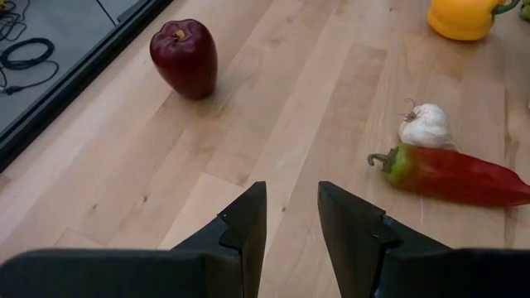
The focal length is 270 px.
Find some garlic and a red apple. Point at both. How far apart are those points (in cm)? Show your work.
Garlic: pixel (424, 127), depth ≈ 24.9 cm
Red apple: pixel (183, 45), depth ≈ 26.6 cm
Difference in the image plane ≈ 24.5 cm
Depth difference = 26.6 - 24.9 = 1.7 cm
Straight-line distance = sqrt(difference in the image plane^2 + depth difference^2) = sqrt(24.5^2 + 1.7^2) = 24.6 cm
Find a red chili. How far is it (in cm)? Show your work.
Position in the image: (439, 173)
Edge pixels: (445, 198), (454, 151)
Size in pixels = sqrt((454 - 445)^2 + (198 - 151)^2) = 48 px
Real size ≈ 4.4 cm
Distance from the camera = focal length * real size / size in pixels = 270 * 4.4 / 48 = 24.8 cm
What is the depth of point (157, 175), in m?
0.28
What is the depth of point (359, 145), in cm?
28.7
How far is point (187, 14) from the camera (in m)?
0.42
